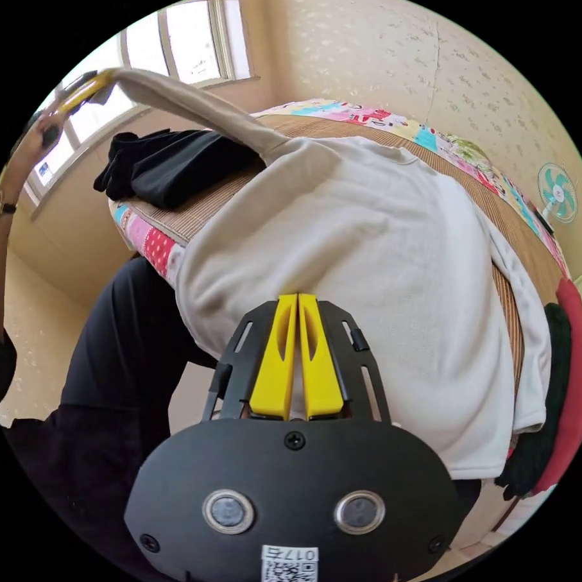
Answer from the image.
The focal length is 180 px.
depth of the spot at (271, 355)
About 7.6cm
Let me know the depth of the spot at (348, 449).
About 3.8cm
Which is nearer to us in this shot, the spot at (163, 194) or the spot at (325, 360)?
The spot at (325, 360)
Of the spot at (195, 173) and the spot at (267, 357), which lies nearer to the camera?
The spot at (267, 357)
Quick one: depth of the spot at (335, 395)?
About 6.0cm
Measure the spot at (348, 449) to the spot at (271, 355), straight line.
About 4.9cm
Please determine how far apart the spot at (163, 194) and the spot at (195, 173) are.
About 6.7cm
